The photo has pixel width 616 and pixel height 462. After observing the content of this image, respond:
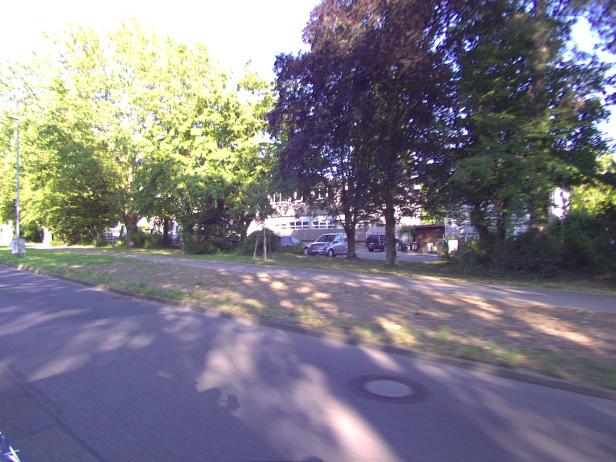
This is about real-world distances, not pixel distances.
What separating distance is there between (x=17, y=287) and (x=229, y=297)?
9.42 metres

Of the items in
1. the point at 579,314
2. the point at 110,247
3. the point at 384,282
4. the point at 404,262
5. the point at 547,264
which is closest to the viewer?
the point at 579,314

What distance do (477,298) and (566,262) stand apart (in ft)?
16.0

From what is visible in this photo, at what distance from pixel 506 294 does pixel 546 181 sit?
4472 millimetres

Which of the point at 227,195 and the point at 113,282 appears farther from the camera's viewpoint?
the point at 227,195

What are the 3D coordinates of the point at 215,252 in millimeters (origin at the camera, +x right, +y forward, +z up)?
(-6767, 27750, -1524)

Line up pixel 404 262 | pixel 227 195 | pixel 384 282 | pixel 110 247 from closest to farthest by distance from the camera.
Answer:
pixel 384 282 < pixel 227 195 < pixel 404 262 < pixel 110 247

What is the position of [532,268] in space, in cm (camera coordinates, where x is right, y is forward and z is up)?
(760, 1358, -123)

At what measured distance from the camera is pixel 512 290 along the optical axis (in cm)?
1379

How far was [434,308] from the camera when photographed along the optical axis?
9568 millimetres

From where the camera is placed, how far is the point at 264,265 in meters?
21.2

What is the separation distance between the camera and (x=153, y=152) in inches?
1141

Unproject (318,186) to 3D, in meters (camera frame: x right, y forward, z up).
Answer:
(0.47, 18.02, 2.00)

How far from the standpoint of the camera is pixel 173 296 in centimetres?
1119

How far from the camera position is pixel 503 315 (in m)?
8.70

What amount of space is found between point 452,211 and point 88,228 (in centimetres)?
4370

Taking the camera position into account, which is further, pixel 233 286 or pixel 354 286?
pixel 354 286

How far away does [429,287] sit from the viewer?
588 inches

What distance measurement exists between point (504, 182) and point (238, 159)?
20.8 meters

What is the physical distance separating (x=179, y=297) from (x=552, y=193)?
11.2m

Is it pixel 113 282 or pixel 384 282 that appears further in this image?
pixel 384 282

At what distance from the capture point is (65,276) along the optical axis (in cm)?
1650

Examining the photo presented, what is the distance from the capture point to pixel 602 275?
49.5ft
